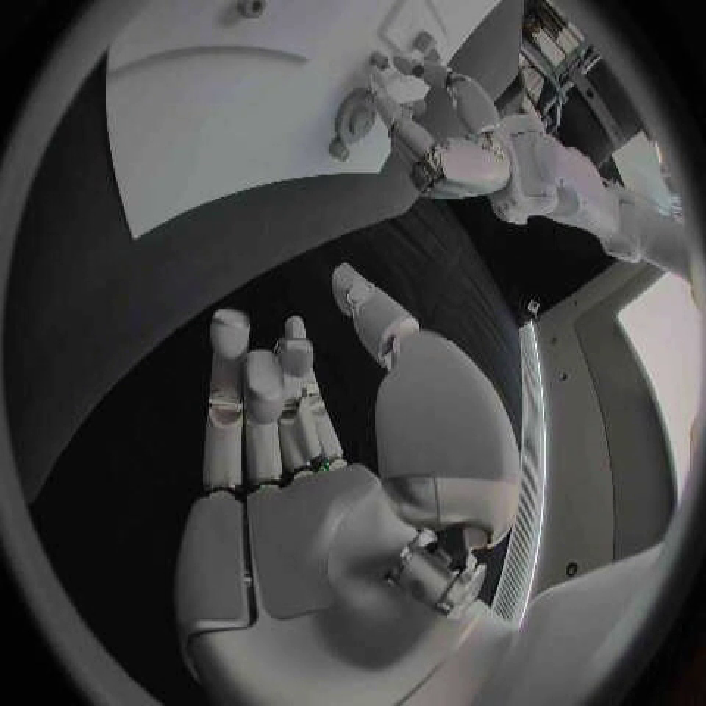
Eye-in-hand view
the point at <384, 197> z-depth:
0.472 m
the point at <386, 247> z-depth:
1.519 m
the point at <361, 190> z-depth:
0.356 m
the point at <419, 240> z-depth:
1.848 m
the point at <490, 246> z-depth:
2.735 m
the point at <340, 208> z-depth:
0.359 m
